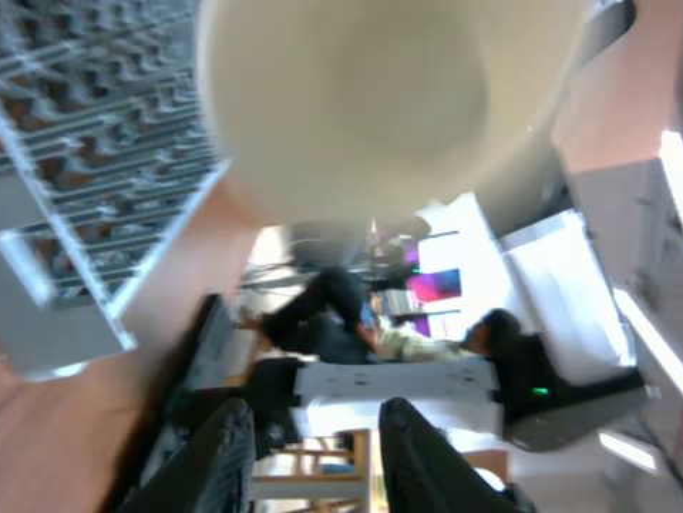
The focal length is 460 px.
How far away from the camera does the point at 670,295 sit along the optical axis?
3.597 metres

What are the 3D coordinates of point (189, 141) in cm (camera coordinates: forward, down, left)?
(58.8, -14.9, 19.7)

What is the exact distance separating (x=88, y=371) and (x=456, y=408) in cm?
33.9

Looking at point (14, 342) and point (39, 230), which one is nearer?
point (39, 230)

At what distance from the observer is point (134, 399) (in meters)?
0.465

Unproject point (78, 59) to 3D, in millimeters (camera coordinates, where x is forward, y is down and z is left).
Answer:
(437, -194, 259)

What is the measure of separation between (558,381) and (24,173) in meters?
0.429

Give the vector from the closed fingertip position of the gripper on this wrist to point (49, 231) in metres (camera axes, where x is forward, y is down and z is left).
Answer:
(0.179, -0.049, 0.174)

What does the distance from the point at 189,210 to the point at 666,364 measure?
4.087 meters

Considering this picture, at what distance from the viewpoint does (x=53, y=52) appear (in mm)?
404

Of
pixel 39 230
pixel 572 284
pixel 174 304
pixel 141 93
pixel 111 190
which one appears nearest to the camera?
pixel 39 230

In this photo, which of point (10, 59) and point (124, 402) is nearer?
point (10, 59)

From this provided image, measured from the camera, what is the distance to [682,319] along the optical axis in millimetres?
3636

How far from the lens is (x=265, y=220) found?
987mm

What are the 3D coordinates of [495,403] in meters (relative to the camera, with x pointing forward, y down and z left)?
(0.426, 0.133, -0.139)

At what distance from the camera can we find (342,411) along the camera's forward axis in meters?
0.448

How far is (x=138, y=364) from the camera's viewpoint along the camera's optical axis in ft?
1.581

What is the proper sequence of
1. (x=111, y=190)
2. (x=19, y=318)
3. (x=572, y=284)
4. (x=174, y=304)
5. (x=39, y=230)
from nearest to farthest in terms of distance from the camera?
(x=39, y=230) < (x=19, y=318) < (x=572, y=284) < (x=111, y=190) < (x=174, y=304)

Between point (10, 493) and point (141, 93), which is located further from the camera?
point (141, 93)

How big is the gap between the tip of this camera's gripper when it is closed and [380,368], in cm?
38.7

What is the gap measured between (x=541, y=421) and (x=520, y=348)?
0.066 meters

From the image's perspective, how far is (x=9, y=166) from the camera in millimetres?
248

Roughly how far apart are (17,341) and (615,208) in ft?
12.494

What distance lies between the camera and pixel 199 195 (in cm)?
53.2

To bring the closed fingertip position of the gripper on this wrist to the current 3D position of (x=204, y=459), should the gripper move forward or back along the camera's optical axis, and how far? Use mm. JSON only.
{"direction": "back", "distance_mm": 19}

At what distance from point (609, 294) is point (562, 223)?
92 mm

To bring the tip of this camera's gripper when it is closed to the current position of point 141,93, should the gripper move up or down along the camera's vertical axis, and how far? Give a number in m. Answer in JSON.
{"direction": "up", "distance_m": 0.227}
